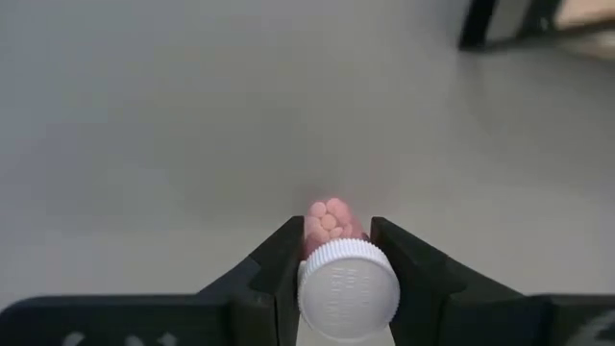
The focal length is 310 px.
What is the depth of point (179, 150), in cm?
13.6
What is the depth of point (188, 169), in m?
0.139
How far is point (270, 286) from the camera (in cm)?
6.1
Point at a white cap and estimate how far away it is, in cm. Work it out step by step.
Location: (349, 284)
Edges: (301, 313), (391, 268)
Span in pixels = √((391 - 301)² + (313 - 268)²) = 101 px
Actual span ≈ 2.6 cm
Distance from the camera = focal length · actual span / span in pixels = 310 · 2.6 / 101 = 8.0 cm
